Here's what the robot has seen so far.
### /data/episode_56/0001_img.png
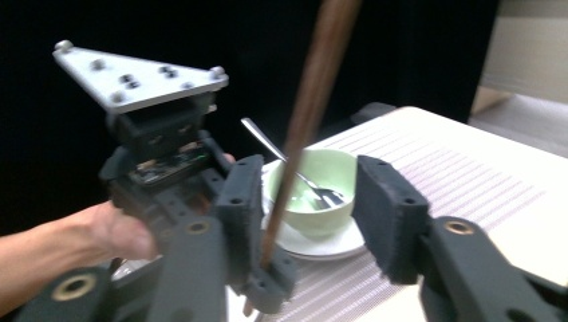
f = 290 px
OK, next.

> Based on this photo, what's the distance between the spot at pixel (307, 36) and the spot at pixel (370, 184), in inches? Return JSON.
{"value_in": 57.2}
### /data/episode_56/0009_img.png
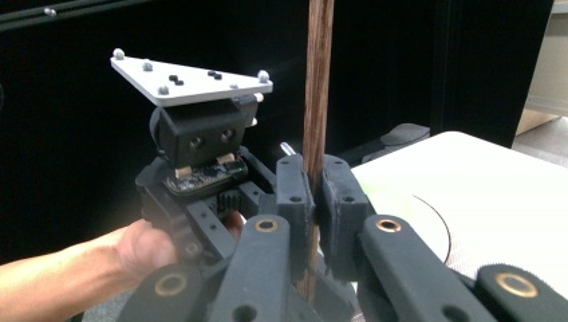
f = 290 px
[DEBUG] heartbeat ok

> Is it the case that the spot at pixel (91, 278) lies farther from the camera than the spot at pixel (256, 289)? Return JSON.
{"value": true}
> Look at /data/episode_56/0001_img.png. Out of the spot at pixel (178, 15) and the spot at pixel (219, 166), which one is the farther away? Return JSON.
{"value": "spot at pixel (178, 15)"}
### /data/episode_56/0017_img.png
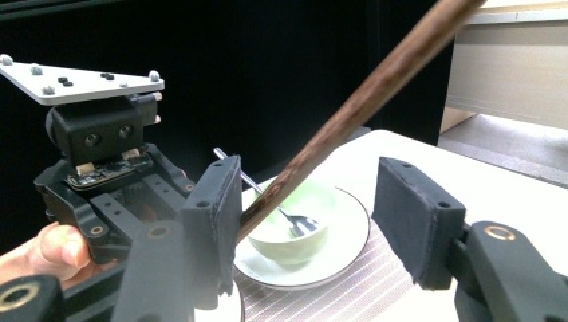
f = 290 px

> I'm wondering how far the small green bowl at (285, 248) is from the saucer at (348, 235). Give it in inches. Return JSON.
{"value_in": 3.9}
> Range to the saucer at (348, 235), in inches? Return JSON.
{"value_in": 14.2}
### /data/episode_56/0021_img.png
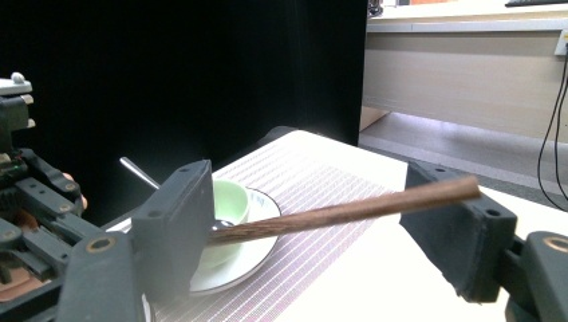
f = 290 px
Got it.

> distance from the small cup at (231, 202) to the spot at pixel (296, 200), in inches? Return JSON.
{"value_in": 4.3}
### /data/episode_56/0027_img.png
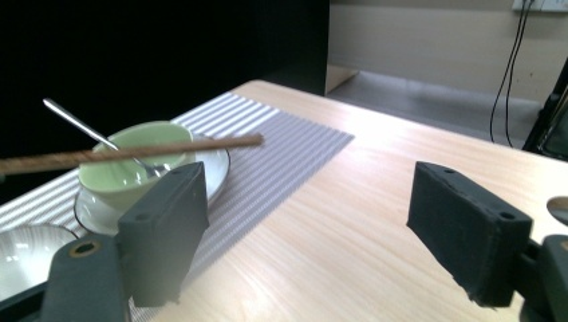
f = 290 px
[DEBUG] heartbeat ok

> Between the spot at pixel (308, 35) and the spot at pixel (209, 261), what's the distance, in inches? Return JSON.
{"value_in": 49.8}
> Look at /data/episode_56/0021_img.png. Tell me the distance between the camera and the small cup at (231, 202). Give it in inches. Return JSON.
{"value_in": 15.5}
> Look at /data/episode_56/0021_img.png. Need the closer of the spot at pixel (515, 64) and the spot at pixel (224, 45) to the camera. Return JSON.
{"value": "spot at pixel (515, 64)"}
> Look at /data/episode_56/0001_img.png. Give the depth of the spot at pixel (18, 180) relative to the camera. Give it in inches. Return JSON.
{"value_in": 41.8}
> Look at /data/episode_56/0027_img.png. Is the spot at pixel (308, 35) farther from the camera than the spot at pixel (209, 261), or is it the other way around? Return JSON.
{"value": "spot at pixel (308, 35)"}
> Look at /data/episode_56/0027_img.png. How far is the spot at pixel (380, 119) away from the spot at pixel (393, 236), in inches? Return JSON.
{"value_in": 8.8}
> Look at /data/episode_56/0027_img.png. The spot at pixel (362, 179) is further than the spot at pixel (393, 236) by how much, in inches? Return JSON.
{"value_in": 2.8}
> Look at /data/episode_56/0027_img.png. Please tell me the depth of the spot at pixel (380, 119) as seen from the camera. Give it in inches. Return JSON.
{"value_in": 17.9}
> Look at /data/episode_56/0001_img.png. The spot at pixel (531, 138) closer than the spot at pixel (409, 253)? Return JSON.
{"value": false}
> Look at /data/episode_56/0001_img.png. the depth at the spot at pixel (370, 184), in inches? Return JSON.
{"value_in": 3.5}
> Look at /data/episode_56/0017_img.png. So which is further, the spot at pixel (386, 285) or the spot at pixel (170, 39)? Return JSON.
{"value": "spot at pixel (170, 39)"}
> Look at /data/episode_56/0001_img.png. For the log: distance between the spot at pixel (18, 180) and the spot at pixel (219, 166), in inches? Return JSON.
{"value_in": 50.2}
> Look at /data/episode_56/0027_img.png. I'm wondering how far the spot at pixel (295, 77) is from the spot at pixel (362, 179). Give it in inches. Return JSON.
{"value_in": 50.3}
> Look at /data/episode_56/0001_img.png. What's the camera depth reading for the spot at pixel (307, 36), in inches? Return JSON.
{"value_in": 55.4}
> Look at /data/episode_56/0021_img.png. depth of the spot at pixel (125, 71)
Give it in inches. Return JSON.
{"value_in": 45.9}
